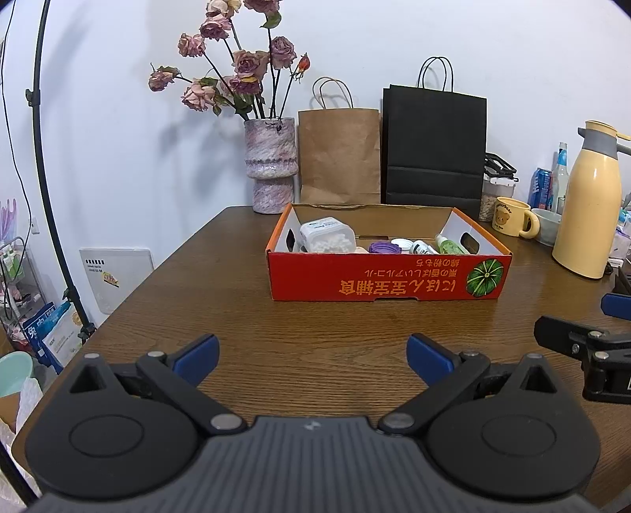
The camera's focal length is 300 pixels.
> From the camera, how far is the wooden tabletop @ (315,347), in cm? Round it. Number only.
31
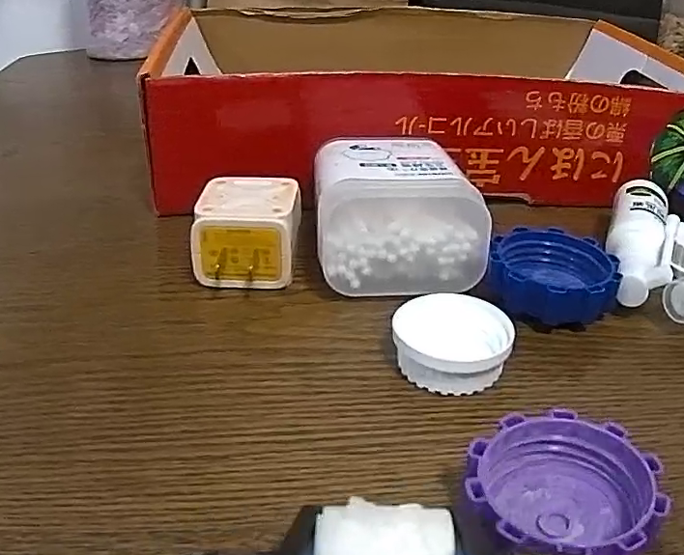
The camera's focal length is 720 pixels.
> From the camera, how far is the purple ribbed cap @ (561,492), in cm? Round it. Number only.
18
